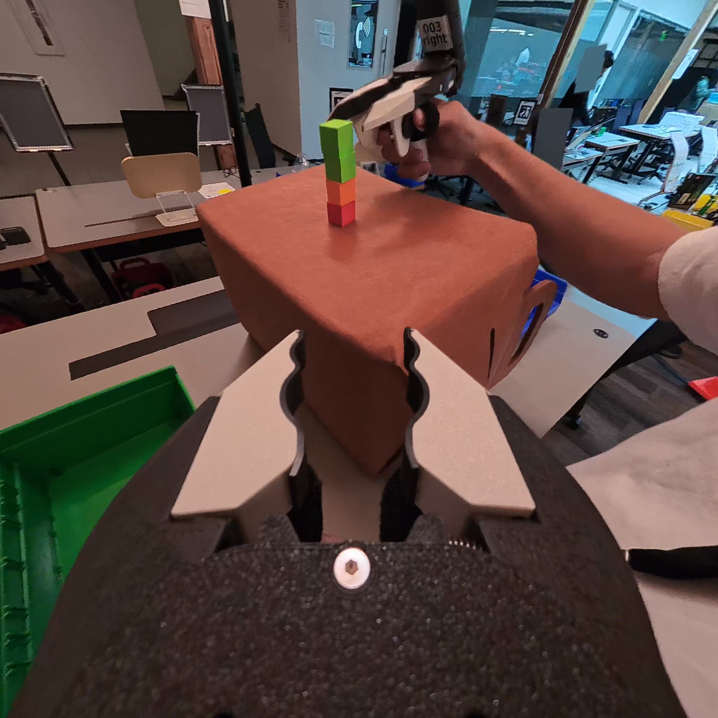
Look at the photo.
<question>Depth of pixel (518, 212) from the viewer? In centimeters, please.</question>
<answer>39.2 cm</answer>
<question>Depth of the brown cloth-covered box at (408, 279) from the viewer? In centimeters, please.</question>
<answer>29.2 cm</answer>
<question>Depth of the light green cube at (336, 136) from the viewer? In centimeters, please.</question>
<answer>30.4 cm</answer>
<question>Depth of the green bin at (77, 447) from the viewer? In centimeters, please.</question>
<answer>41.3 cm</answer>
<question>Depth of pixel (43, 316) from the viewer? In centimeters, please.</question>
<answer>204.4 cm</answer>
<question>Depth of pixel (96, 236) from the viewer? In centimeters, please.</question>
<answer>144.1 cm</answer>
